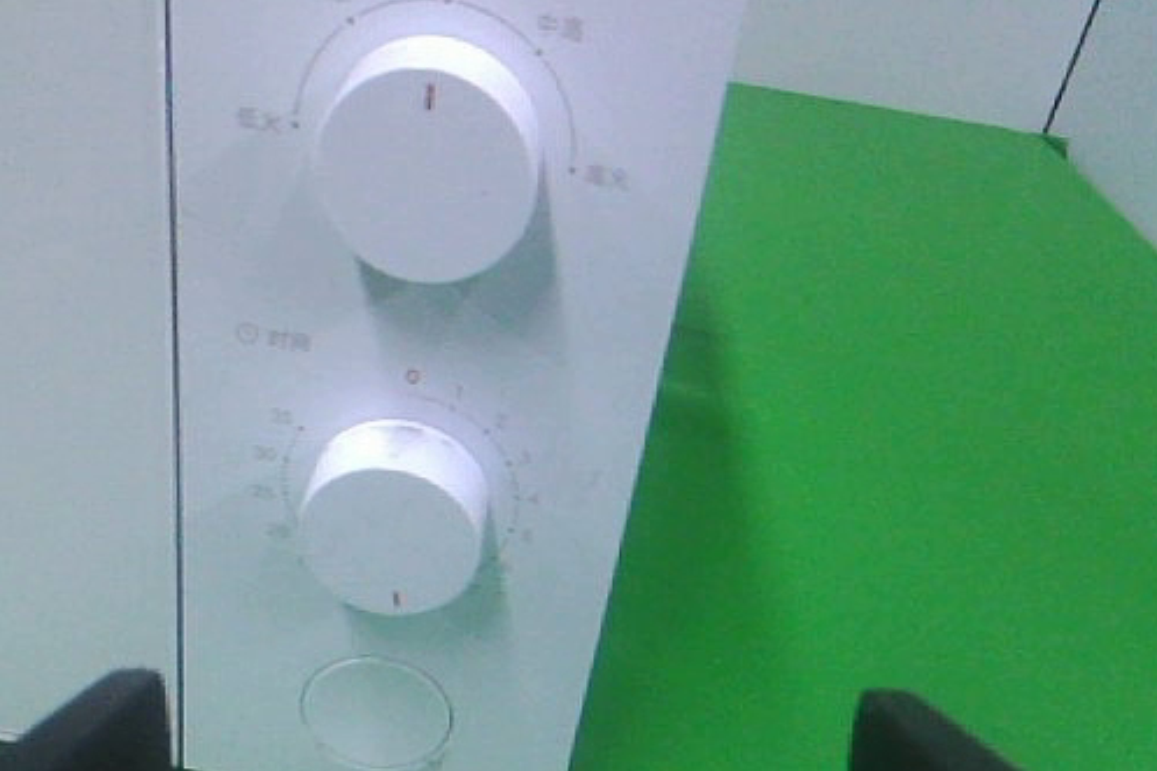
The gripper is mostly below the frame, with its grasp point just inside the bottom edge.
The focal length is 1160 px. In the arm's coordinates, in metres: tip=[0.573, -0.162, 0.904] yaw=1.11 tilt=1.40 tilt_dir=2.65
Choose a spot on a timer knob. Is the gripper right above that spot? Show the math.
Timer knob: at (394, 518)
Going straight down, the gripper lands: below the image
Gap right in the image: about -0.015 m
Gap up in the image: about 0.096 m
Image right, in the arm's axes = (cos(yaw), sin(yaw)) = (cos(1.11), sin(1.11)) = (0.445, 0.896)
Image up, in the arm's axes = (-sin(yaw), cos(yaw)) = (-0.896, 0.445)
Move = gap right * image right + gap up * image up = -0.015 * (0.445, 0.896) + 0.096 * (-0.896, 0.445) = (-0.093, 0.029) m
New position = tip + move = (0.573, -0.162) + (-0.093, 0.029) = (0.480, -0.133) m
Length of the move = sqrt((-0.093)^2 + 0.029^2) = 0.097 m
Lined up (within 0.02 m)? 0.097 >= 0.02, so no
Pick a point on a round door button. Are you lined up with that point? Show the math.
Round door button: at (378, 711)
Going straight down, the gripper lands: below the image
Gap right in the image: about -0.012 m
Gap up in the image: about 0.109 m
Image right, in the arm's axes = (cos(yaw), sin(yaw)) = (cos(1.11), sin(1.11)) = (0.445, 0.896)
Image up, in the arm's axes = (-sin(yaw), cos(yaw)) = (-0.896, 0.445)
Move = gap right * image right + gap up * image up = -0.012 * (0.445, 0.896) + 0.109 * (-0.896, 0.445) = (-0.103, 0.038) m
New position = tip + move = (0.573, -0.162) + (-0.103, 0.038) = (0.470, -0.124) m
Length of the move = sqrt((-0.103)^2 + 0.038^2) = 0.110 m
Lined up (within 0.02 m)? 0.110 >= 0.02, so no
